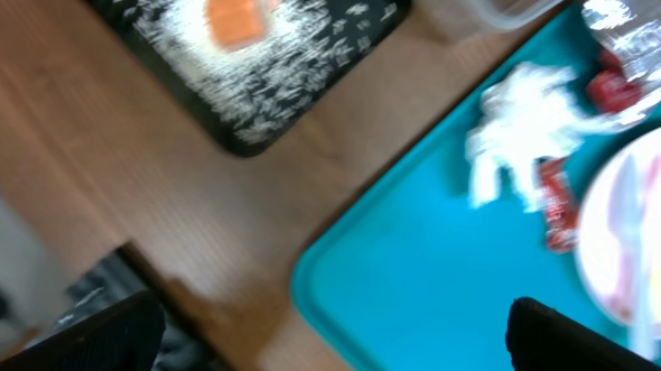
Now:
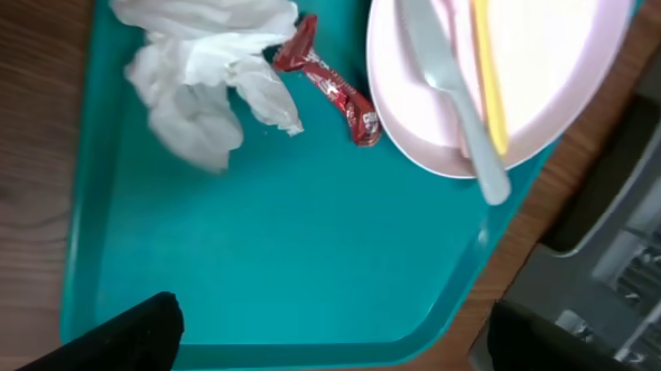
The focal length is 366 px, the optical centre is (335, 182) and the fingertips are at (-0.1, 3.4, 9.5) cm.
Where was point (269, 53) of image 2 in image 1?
[541, 160]
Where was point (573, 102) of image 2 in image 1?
out of view
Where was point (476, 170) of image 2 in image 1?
[633, 325]
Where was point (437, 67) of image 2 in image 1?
[629, 228]
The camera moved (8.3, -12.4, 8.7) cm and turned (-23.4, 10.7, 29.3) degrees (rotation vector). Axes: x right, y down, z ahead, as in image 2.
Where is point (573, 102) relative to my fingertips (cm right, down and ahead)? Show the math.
Match in image 1: out of view, so can't triangulate
Depth ~ 26.2 cm
Right of the camera ~ 17.2 cm
Down from the camera ~ -5.8 cm
Offset = (right, down, depth) - fingertips = (17.2, -5.8, 26.2) - (-0.1, 3.4, 9.5) = (17.3, -9.2, 16.7) cm
Is that point where the fingertips would close? no
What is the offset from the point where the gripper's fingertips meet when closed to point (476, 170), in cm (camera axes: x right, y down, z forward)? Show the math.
Match in image 1: (633, 325)
Lens distortion: small
Corrected for the turn = (633, 325) rotated by (23.4, -10.7, -29.3) degrees = (528, 40)
Shift in y = 40 - 170 = -130 px
Pixels from centre = 40 - 182 = -142 px
Depth = (focal length * move down - pixels from centre * move ahead) / shift = (366 * (-12.4) - (-142) * 8.7) / (-130) = (-4538.4 - (-1235.4)) / (-130) = -3303 / (-130) = 25.4 cm
Right of the camera = (x - centre x) * depth / focal length = (476 - 335) * 25.4 / 366 = 9.8 cm
Down from the camera = (y - centre y) * depth / focal length = (170 - 182) * 25.4 / 366 = -0.8 cm
Offset = (right, down, depth) - fingertips = (9.8, -0.8, 25.4) - (-0.1, 3.4, 9.5) = (9.9, -4.2, 15.9) cm
Is that point where the fingertips would close? no
